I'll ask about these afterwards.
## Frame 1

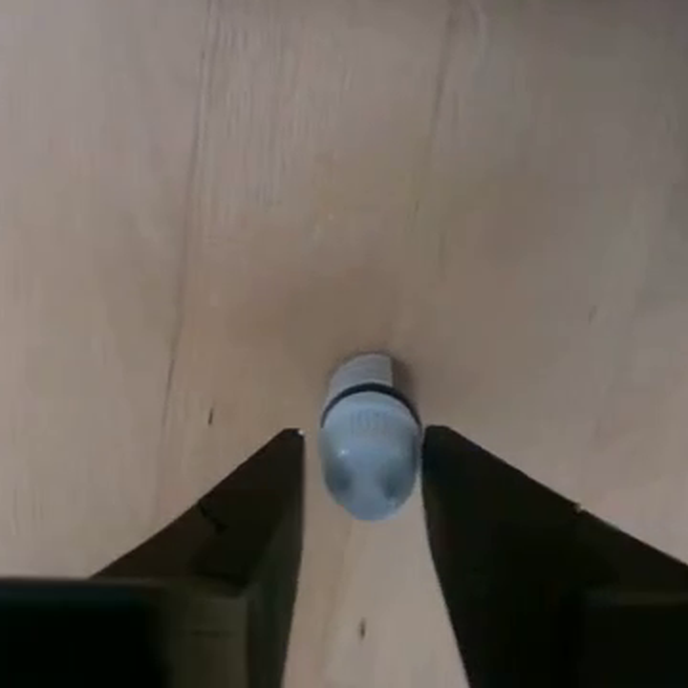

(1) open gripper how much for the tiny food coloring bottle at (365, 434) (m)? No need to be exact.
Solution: 0.02 m
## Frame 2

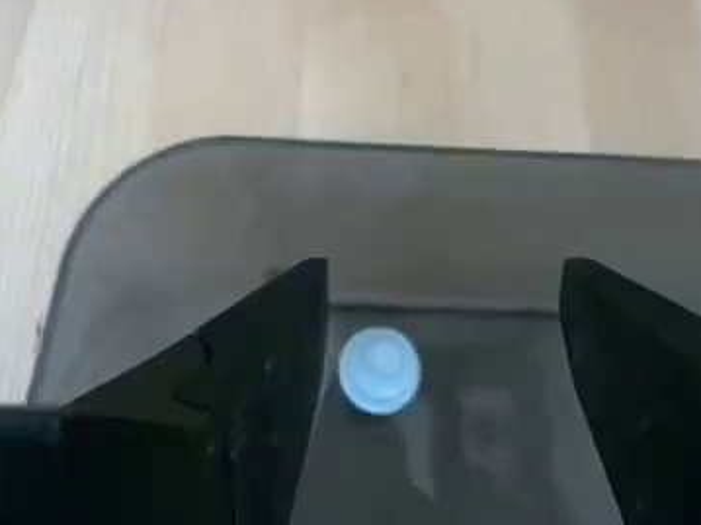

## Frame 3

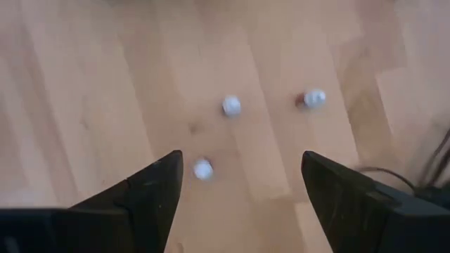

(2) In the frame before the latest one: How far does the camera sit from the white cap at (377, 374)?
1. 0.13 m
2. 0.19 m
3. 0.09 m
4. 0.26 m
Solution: 1.
